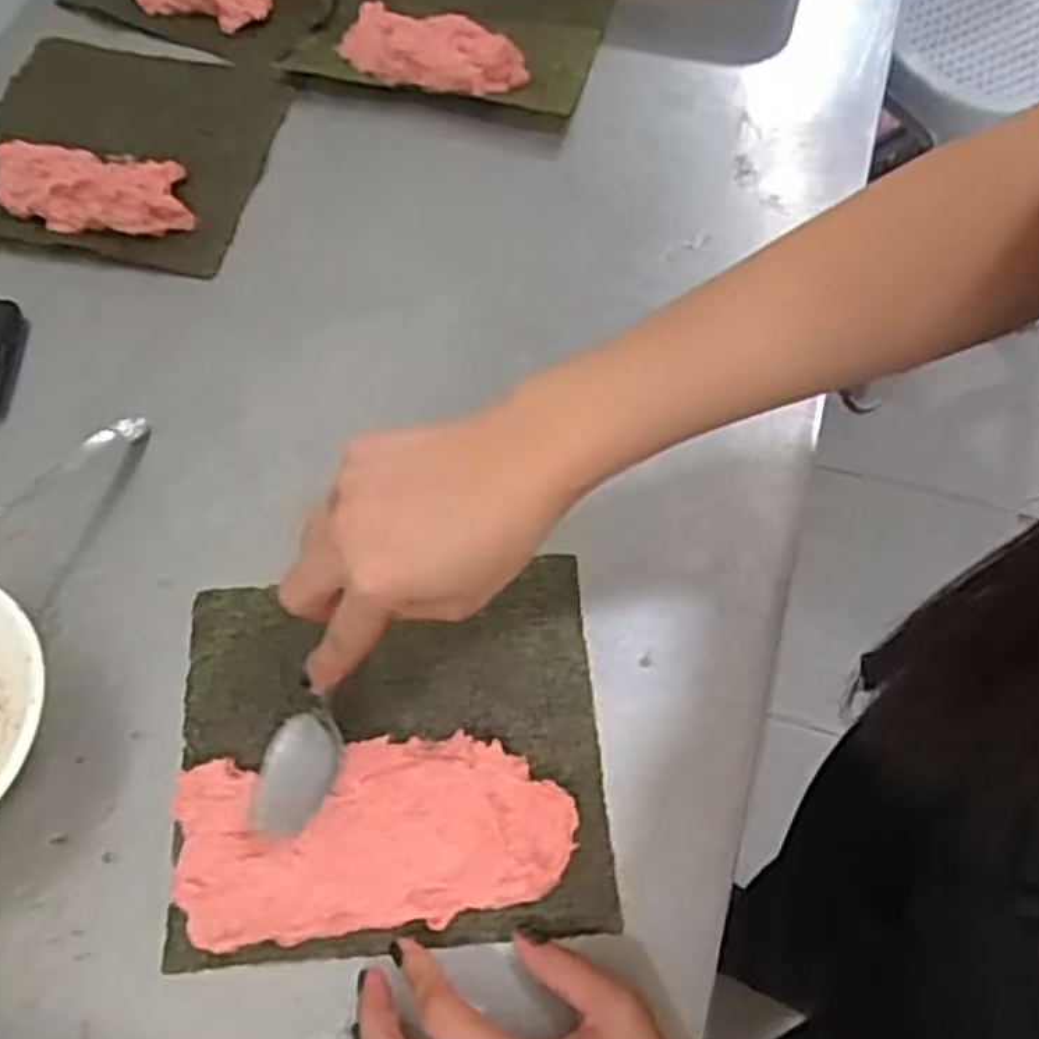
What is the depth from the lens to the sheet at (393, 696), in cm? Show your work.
Edges: (180, 765), (603, 765)
Actual size across the view ≈ 19.6 cm
Size in pixels = 603 - 180 = 423 px
Focal length ≈ 970 px
Distance = focal length × actual size / size in pixels = 970 × 19.6 / 423 = 44.9 cm
